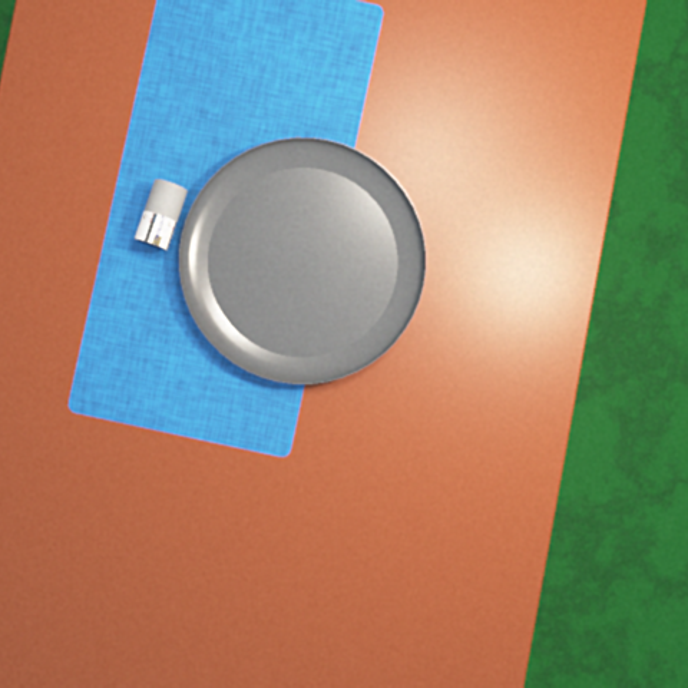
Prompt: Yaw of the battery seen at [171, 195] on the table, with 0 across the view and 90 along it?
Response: about 71 degrees

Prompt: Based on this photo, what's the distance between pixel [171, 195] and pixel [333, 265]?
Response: about 170 mm

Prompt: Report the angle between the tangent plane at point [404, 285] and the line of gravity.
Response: about 72 degrees

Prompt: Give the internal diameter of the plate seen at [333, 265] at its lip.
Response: about 237 mm

